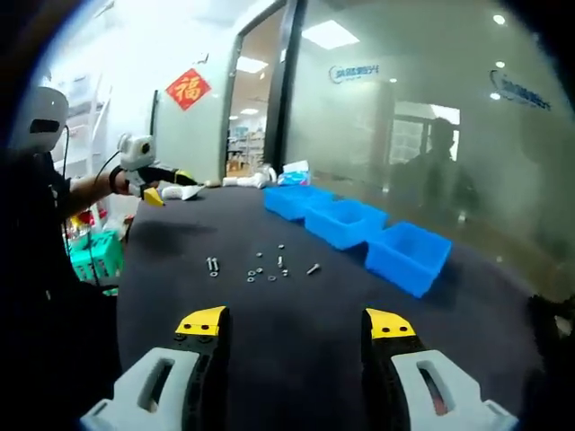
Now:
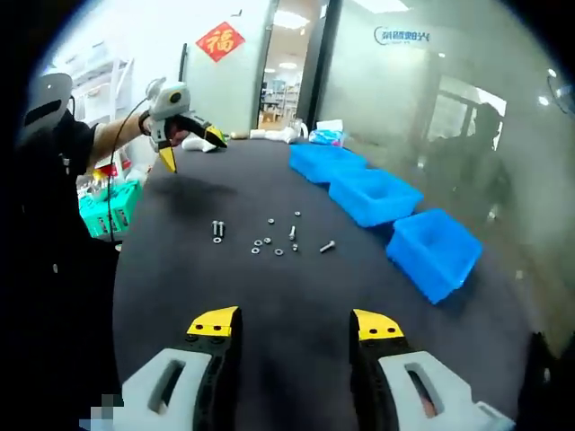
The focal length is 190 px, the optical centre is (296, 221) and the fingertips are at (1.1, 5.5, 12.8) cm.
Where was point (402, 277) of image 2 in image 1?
[384, 282]
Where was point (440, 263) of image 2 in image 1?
[415, 261]
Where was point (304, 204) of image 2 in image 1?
[285, 238]
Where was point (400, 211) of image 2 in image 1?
[372, 230]
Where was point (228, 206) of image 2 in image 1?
[216, 244]
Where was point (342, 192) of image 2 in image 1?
[317, 222]
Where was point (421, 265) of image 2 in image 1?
[400, 268]
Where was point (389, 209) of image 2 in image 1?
[362, 230]
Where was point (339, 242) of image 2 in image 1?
[323, 264]
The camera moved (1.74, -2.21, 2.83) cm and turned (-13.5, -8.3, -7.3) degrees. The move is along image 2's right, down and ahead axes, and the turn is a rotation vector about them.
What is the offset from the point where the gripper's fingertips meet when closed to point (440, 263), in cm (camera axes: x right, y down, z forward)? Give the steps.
Same point in image 1: (415, 261)
Lens distortion: significant, but it mostly cancels in the depth
Corrected for the turn = (415, 261) rotated by (13.5, 8.3, 7.3) degrees = (449, 235)
Disparity in y = 235 - 263 = -28 px
Pixels from centre = 235 - 221 = 14 px
Depth = (focal length · move down - pixels from centre · move ahead) / disparity = (190 · (-2.21) - 14 · 2.83) / (-28) = (-419.9 - 39.62) / (-28) = -459.52 / (-28) = 16.4 cm
Right of the camera ≈ 16.2 cm
Down from the camera ≈ 4.8 cm
From the fingertips = (right, down, depth) - fingertips = (16.2, 4.8, 16.4) - (1.1, 5.5, 12.8) = (15.1, -0.7, 3.6) cm
Would the fingertips close on that exact spot? no
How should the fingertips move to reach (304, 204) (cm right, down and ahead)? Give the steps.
Same point in image 1: (285, 238)
Lens distortion: small
Corrected for the turn = (285, 238) rotated by (13.5, 8.3, 7.3) degrees = (313, 193)
Disparity in y = 193 - 204 = -11 px
Pixels from centre = 193 - 221 = -28 px
Depth = (focal length · move down - pixels from centre · move ahead) / disparity = (190 · (-2.21) - (-28) · 2.83) / (-11) = (-419.9 - (-79.24)) / (-11) = -340.66 / (-11) = 31.0 cm
Right of the camera = (x - centre x) · depth / focal length = (304 - 296) · 31.0 / 190 = 1.3 cm
Down from the camera = (y - centre y) · depth / focal length = (204 - 221) · 31.0 / 190 = -2.8 cm
From the fingertips = (right, down, depth) - fingertips = (1.3, -2.8, 31.0) - (1.1, 5.5, 12.8) = (0.2, -8.3, 18.2) cm
Would the fingertips close on that exact spot? no
